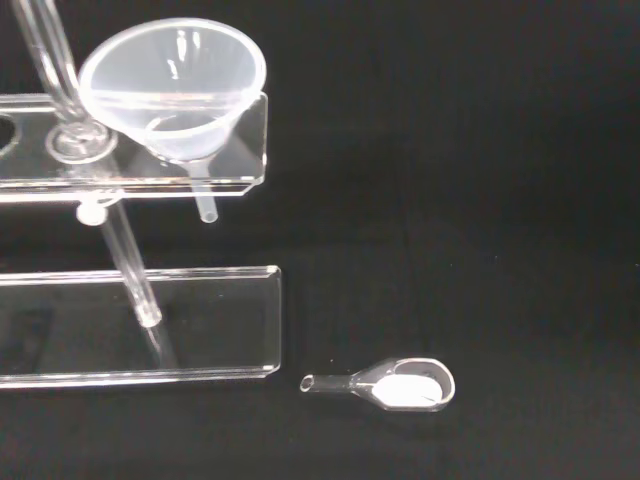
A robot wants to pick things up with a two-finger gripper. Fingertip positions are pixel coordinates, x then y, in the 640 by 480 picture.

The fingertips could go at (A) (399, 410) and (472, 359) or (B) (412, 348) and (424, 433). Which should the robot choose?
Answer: B

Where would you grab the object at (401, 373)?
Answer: [[373, 347], [457, 429]]

